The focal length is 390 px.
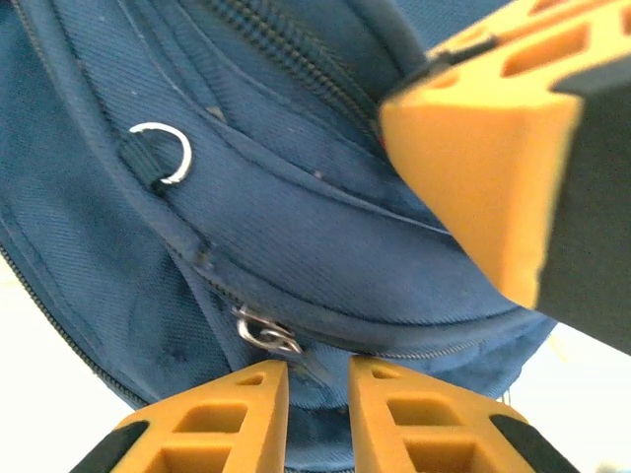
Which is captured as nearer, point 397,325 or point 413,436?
point 413,436

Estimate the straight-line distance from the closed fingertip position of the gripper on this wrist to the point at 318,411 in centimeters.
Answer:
1.7

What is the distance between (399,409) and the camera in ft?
0.236

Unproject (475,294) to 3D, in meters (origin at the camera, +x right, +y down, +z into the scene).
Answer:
(0.041, 0.015, 0.096)

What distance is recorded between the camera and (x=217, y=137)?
74 millimetres

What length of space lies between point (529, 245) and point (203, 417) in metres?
0.063

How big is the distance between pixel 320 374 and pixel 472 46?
7.8cm

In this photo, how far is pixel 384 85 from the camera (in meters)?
0.070

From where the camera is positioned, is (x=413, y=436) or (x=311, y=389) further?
(x=311, y=389)

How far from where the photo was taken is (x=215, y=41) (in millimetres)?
69

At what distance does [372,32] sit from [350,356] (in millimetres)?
67

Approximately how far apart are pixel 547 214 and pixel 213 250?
57 millimetres

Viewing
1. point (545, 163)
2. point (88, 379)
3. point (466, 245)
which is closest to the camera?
point (545, 163)

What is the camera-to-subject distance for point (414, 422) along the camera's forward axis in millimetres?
73

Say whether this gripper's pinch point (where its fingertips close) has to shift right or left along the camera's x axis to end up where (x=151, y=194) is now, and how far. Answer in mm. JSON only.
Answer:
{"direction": "left", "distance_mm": 33}

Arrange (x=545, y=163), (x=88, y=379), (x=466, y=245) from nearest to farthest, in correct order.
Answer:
(x=545, y=163)
(x=466, y=245)
(x=88, y=379)

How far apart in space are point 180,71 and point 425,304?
73 millimetres

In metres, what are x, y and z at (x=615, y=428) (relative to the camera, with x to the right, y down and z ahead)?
(0.237, 0.151, 0.297)

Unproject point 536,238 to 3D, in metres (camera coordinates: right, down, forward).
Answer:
(0.030, 0.001, 0.050)

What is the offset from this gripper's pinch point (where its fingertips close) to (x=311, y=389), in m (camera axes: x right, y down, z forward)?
(-0.001, 0.005, 0.004)

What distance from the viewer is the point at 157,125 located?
0.074 m

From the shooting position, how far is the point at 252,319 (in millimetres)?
87

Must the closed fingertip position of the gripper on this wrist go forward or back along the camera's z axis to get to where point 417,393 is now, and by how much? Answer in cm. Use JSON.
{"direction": "back", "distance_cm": 2.3}

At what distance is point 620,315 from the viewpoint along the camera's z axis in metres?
0.052

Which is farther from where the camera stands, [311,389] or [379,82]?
[311,389]

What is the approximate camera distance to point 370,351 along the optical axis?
88 millimetres

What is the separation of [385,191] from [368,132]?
1.3cm
